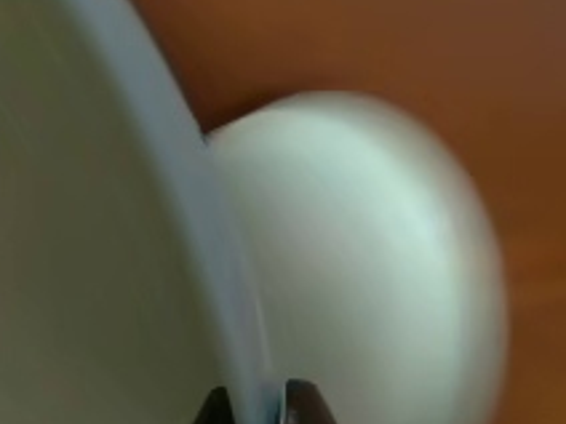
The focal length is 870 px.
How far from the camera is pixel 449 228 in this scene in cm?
43.2

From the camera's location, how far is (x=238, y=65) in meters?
0.378

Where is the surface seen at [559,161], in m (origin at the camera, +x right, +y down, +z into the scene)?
(0.158, -0.030, 0.503)

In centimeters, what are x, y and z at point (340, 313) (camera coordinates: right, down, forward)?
(2.5, 4.4, 39.0)

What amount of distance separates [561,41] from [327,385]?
27.0cm

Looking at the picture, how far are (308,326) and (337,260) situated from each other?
0.033 m

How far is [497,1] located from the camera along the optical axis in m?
0.490

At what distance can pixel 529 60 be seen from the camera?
0.499 metres

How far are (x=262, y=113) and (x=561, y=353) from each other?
225 millimetres

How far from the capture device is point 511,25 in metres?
0.493

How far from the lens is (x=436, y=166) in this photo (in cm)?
44.0

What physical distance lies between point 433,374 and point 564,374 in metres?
0.102

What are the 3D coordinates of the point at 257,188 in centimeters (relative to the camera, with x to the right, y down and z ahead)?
(-1.1, -1.1, 36.9)

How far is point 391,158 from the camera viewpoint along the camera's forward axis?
41.7 cm

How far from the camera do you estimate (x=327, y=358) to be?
383 millimetres

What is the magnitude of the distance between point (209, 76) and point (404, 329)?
149 mm

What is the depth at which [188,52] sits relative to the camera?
363mm
